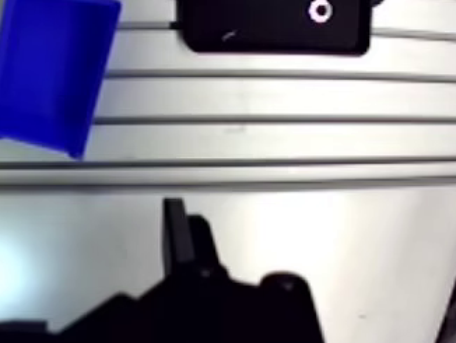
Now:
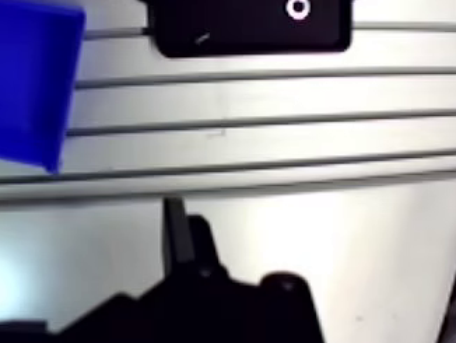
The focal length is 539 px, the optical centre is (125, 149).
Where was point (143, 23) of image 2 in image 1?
[171, 17]
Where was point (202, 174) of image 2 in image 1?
[218, 168]
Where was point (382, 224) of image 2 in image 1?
[389, 225]
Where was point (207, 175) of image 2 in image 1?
[223, 169]
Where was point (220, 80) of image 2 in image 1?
[242, 77]
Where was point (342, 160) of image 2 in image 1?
[353, 161]
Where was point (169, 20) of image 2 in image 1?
[198, 16]
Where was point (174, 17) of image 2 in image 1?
[202, 13]
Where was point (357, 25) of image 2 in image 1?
[375, 31]
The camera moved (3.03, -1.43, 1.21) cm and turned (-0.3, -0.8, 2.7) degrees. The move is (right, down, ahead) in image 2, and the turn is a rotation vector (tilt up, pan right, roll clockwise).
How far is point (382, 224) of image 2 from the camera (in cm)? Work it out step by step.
In image 1: (389, 225)
Lens distortion: too large to triangulate
Estimated depth ≈ 58.4 cm
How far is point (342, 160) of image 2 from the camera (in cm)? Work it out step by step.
In image 1: (353, 161)
Lens distortion: too large to triangulate
Estimated depth ≈ 56.9 cm
